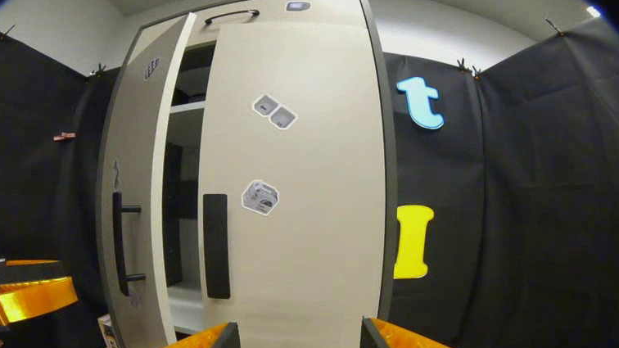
<question>Find which of the surface at [182, 241] and the surface at [96, 92] lies farther from the camera. Return JSON.</question>
<answer>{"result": "surface at [96, 92]"}</answer>
<question>What is the depth value of the surface at [493, 245]? Use centimetres. Return JSON.</question>
<answer>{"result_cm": 85.4}</answer>
<question>how far the surface at [493, 245] from the surface at [182, 241]
Use centimetres. Return JSON.</question>
<answer>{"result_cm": 114.4}</answer>
<question>Answer this for the image: the surface at [315, 15] closer to the camera than the surface at [391, 205]? Return JSON.</question>
<answer>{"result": false}</answer>
